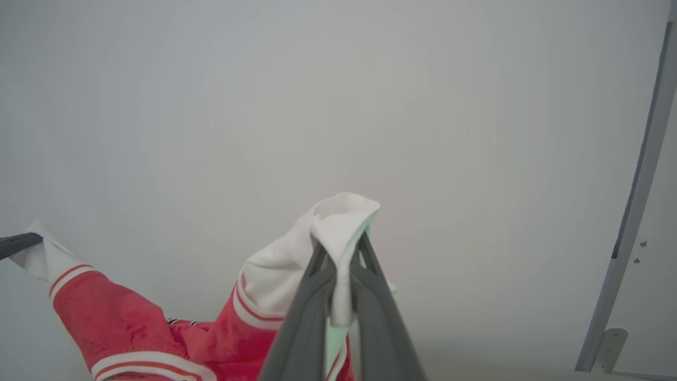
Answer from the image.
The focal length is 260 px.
Query: what's the real distance the spot at pixel x=231, y=162 to the spot at pixel x=432, y=210
Report lengths in cm.
Result: approximately 42.6 cm
Query: Measure the straight-line distance from the spot at pixel x=182, y=105 to the spot at pixel x=209, y=279. Report lengths in cm.
Result: approximately 48.4 cm
Query: Do you think the spot at pixel x=413, y=190 or the spot at pixel x=381, y=27 is closer to the camera?
Result: the spot at pixel x=381, y=27
Query: What depth does the camera see the spot at pixel x=588, y=96 at? Report lengths in cm.
Result: approximately 35.6 cm
Query: Measure how much further back the spot at pixel x=209, y=279 is relative to the spot at pixel x=182, y=105. Report lengths in cm.
Result: approximately 20.5 cm
